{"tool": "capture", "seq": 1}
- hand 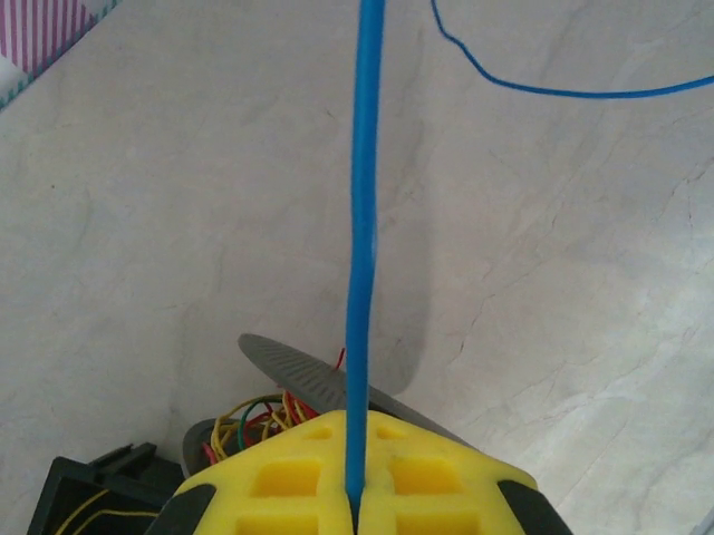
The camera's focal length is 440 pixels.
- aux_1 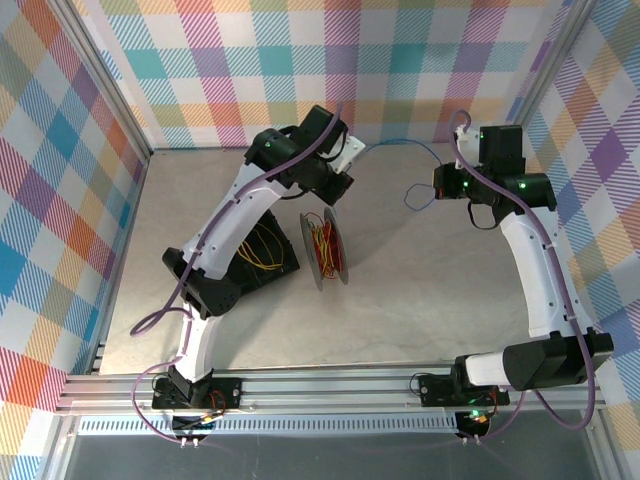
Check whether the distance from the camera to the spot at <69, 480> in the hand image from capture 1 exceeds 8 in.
Yep.
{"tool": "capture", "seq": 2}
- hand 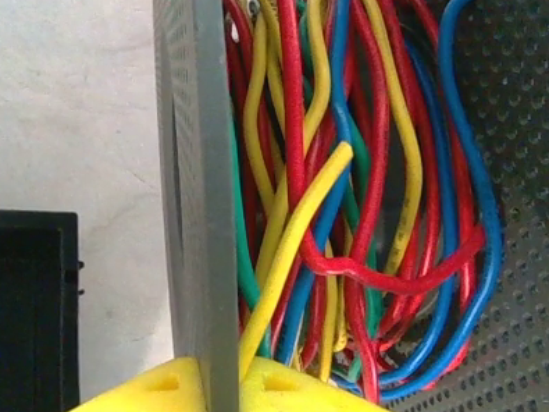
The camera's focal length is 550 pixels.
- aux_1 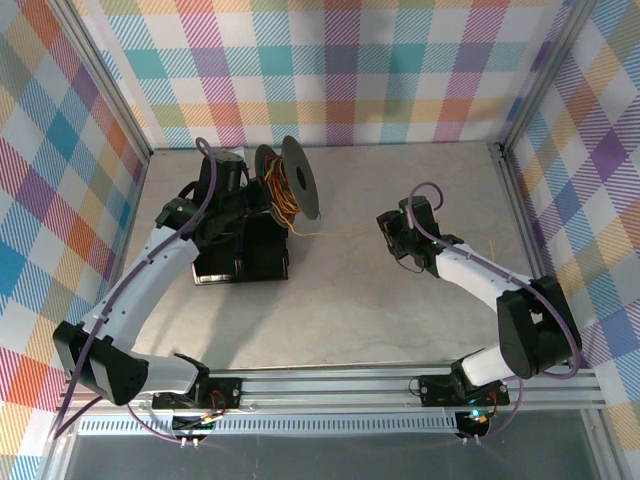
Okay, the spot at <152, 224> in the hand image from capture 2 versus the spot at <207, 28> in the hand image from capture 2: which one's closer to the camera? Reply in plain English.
From the camera's viewpoint, the closer of the spot at <152, 224> in the hand image from capture 2 and the spot at <207, 28> in the hand image from capture 2 is the spot at <207, 28> in the hand image from capture 2.
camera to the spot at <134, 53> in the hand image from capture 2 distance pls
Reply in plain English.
The spot at <134, 53> in the hand image from capture 2 sits 16.8 in from the camera.
